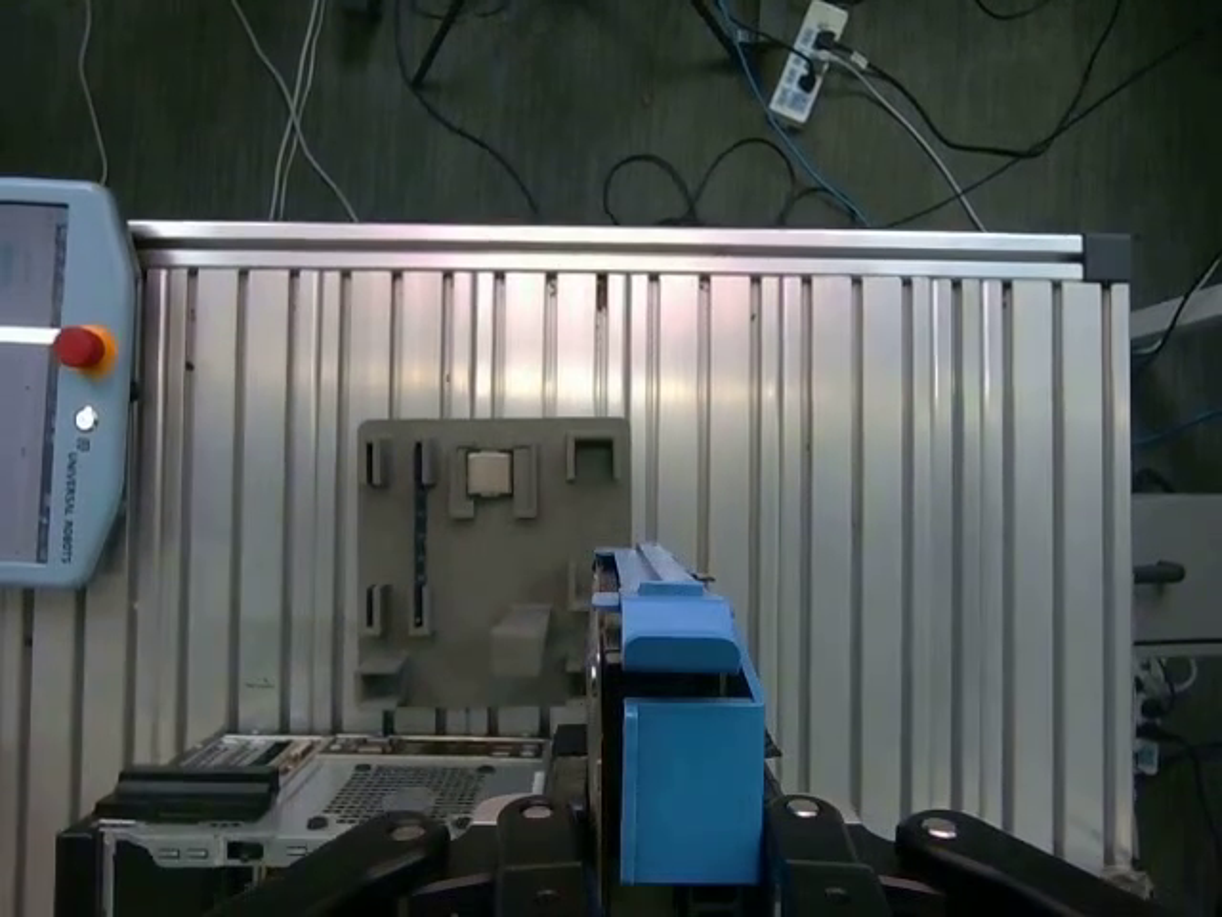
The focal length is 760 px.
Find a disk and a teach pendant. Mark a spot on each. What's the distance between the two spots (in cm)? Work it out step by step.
Disk: at (673, 709), depth ≈ 11.0 cm
Teach pendant: at (48, 383), depth ≈ 54.6 cm
Offset in the image plane ≈ 42.7 cm
Depth offset = 54.6 - 11.0 = 43.6 cm
Distance = √(offset in the image plane² + depth offset²) = √(42.7² + 43.6²) = 61.0 cm
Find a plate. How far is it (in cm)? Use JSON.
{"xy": [440, 631], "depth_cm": 57.2}
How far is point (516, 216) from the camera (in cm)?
144.7
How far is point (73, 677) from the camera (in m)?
0.57
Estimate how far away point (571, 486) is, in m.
0.57
